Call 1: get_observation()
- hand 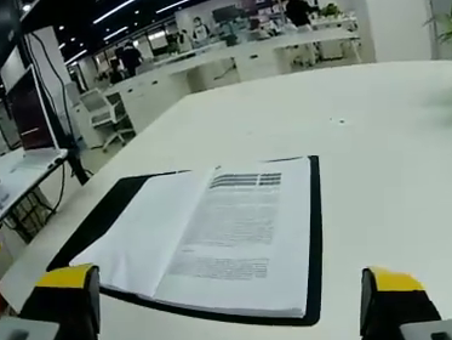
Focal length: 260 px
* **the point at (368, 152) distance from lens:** 42 cm
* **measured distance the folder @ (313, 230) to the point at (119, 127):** 338 cm
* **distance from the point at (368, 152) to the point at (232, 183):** 26 cm
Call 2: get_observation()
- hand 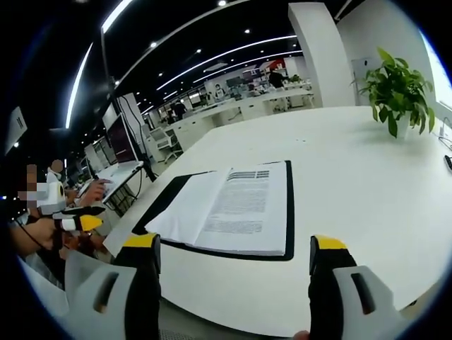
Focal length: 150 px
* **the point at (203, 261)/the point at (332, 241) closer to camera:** the point at (332, 241)
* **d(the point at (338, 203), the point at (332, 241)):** 18 cm
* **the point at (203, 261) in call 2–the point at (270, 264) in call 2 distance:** 13 cm
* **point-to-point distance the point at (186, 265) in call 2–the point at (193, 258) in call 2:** 2 cm
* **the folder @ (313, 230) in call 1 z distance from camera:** 32 cm
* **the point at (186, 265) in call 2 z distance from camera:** 25 cm
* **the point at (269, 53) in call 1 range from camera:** 223 cm
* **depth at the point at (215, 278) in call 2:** 22 cm
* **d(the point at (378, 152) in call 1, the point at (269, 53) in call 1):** 211 cm
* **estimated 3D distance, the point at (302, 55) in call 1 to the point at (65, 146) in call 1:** 455 cm
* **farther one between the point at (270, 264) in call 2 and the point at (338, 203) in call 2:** the point at (338, 203) in call 2
